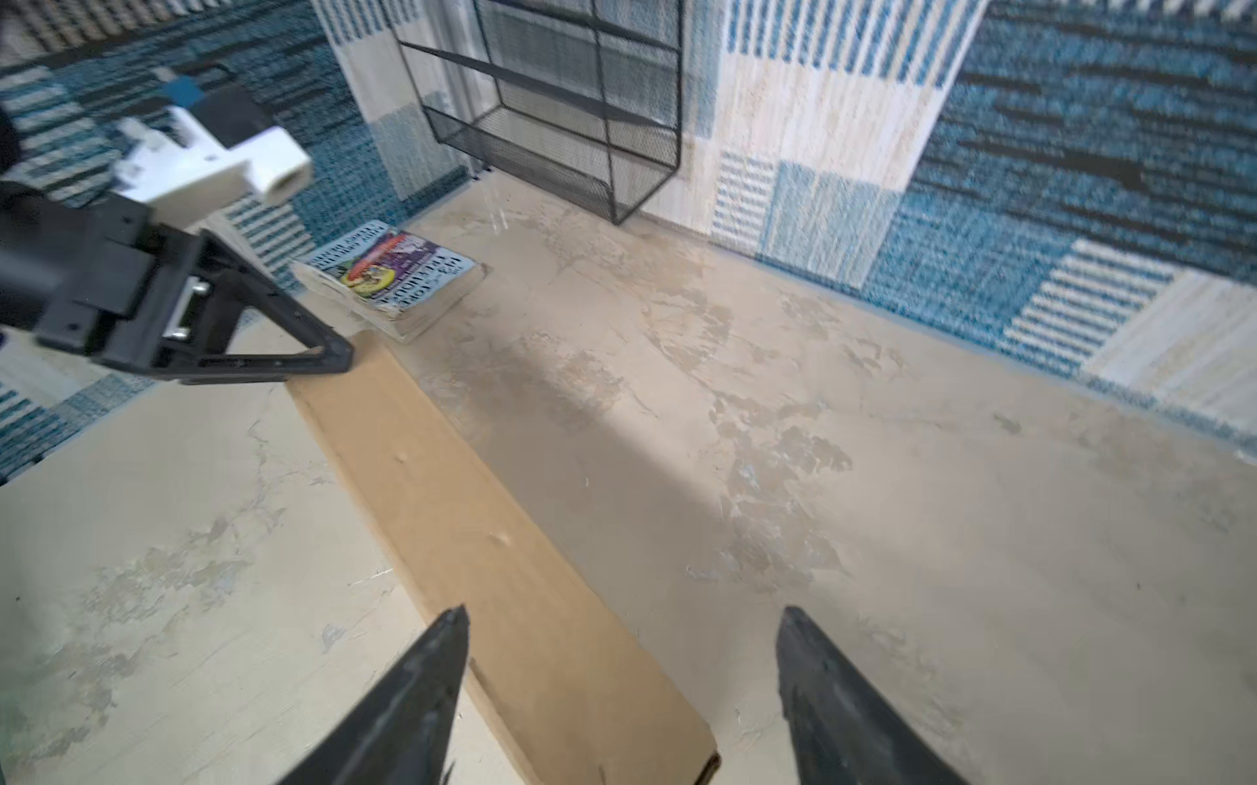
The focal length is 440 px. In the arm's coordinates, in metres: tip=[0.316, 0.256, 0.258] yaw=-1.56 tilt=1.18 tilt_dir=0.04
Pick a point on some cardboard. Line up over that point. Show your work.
Cardboard: at (582, 707)
Where the gripper would land: (628, 696)
Offset right in the picture ~ -0.015 m
Offset up in the picture ~ -0.003 m
Picture right, in the arm's axes = (cos(yaw), sin(yaw)) = (cos(-1.56), sin(-1.56)) = (0.011, -1.000)
Picture up, in the arm's axes = (-sin(yaw), cos(yaw)) = (1.000, 0.011)
Move = offset right * picture right + offset up * picture up = -0.015 * (0.011, -1.000) + (-0.003) * (1.000, 0.011) = (-0.003, 0.015) m
Goal = tip + move = (0.316, 0.256) + (-0.003, 0.015) = (0.313, 0.271) m
Length of the move = sqrt((-0.003)**2 + 0.015**2) = 0.015 m
Lined up before the move (within 0.02 m)? 0.015 < 0.02, so yes
